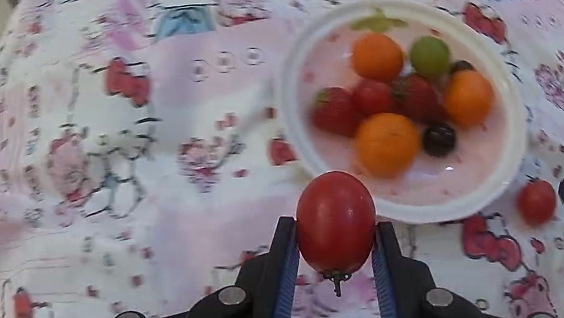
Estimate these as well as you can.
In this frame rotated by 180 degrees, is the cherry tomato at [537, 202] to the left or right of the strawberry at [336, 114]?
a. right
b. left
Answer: b. left
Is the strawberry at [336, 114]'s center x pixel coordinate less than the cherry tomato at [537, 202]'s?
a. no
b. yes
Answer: b. yes
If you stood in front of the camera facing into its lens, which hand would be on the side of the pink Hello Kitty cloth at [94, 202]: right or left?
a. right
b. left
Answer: a. right
